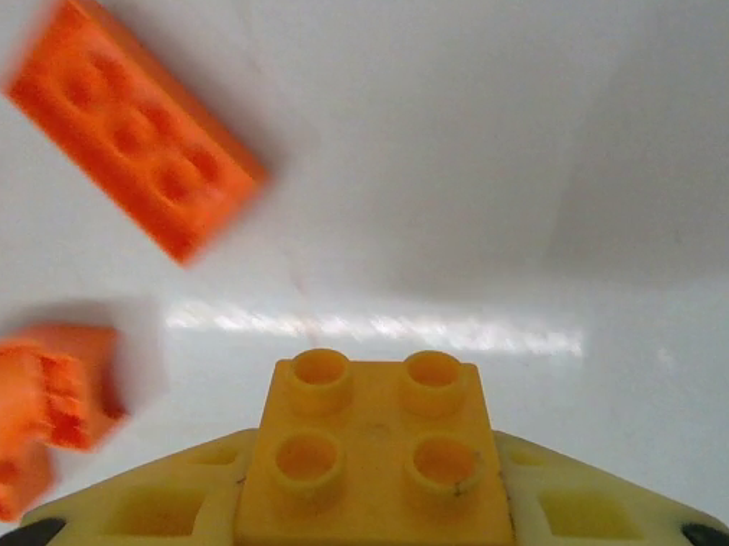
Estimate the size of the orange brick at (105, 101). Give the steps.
Physical size ~ 6.3 cm
Endpoints: (40, 36), (227, 222)
Size in the image = sqrt((227 - 40)**2 + (222 - 36)**2) = 264 px
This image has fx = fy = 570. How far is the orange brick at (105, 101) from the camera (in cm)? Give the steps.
Distance = focal length * physical size / size in the image = 570 * 6.3 / 264 = 13.6 cm
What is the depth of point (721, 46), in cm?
11.5
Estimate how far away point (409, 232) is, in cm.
14.1
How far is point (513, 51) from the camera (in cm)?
12.4
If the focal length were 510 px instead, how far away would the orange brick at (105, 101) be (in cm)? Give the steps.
Distance = focal length * physical size / size in the image = 510 * 6.3 / 264 = 12.2 cm
